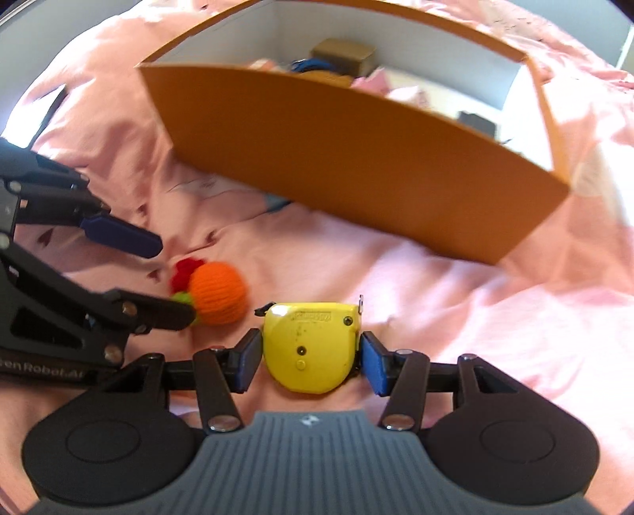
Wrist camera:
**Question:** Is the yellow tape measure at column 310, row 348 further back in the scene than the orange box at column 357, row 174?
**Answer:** No

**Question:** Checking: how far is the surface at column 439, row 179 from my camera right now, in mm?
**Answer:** About 145 mm

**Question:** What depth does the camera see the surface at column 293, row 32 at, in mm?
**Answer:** About 279 mm

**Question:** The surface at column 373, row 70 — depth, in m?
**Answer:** About 0.273 m

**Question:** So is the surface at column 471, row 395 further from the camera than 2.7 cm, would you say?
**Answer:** Yes

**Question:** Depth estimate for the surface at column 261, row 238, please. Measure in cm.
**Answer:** About 22.4 cm

